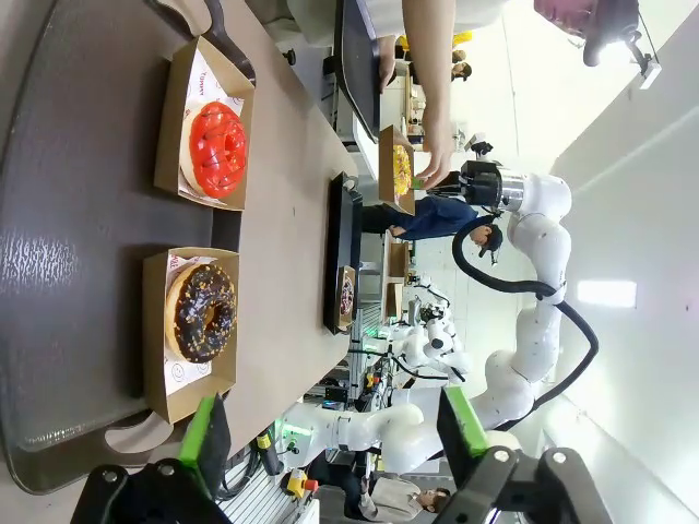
Of point (588, 257) and point (517, 102), which has the smaller depth?
=> Point (588, 257) is closer to the camera.
Work out how far point (24, 447) is from the camera's viewpoint.
=> The camera is 0.6 feet from point (24, 447).
Distance from camera to point (351, 474): does it exceed 20 feet?
=> No
camera to point (79, 249) distance pls
=> 0.8 feet or so.
Report the depth value at point (496, 62).
=> Estimated at 13.9 feet.
Let me know whether point (450, 274) is farther from the camera than 20 feet.
=> No
